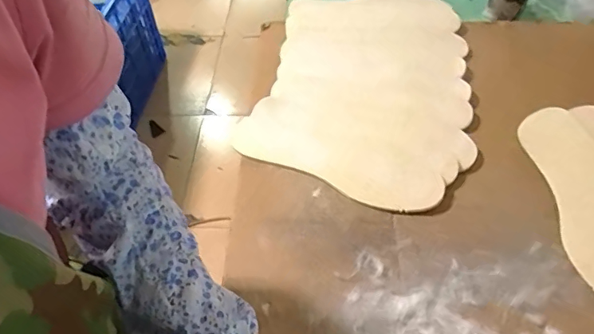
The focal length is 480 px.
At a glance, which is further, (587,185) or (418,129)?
(418,129)

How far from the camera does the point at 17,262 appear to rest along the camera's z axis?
0.664 feet

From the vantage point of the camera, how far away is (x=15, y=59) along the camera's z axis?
0.216 metres

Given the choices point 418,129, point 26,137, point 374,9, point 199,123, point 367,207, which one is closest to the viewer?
point 26,137

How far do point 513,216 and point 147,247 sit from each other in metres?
0.407

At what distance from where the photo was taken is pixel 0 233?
0.193 meters

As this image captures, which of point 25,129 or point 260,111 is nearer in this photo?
point 25,129

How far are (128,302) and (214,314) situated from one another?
7.2 cm

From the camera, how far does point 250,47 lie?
208.7 cm

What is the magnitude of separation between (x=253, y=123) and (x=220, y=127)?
45.38 inches

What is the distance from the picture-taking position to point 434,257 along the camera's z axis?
51.5 cm

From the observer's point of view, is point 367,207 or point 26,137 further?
point 367,207

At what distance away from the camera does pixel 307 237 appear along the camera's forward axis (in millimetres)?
539

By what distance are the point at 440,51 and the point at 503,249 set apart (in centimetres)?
35.1

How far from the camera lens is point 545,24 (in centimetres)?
82.3

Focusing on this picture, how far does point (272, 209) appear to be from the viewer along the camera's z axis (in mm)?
569

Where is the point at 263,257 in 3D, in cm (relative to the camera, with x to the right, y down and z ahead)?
(-3.5, 9.9, 52.2)

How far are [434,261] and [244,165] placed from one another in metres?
0.261

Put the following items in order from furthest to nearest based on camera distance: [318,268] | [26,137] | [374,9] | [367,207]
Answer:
[374,9], [367,207], [318,268], [26,137]

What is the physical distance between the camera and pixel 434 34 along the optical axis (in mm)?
780

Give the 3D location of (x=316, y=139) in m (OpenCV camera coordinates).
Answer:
(0.027, -0.034, 0.621)

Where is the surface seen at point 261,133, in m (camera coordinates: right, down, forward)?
(-0.045, -0.043, 0.641)

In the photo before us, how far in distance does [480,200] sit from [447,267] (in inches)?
4.34
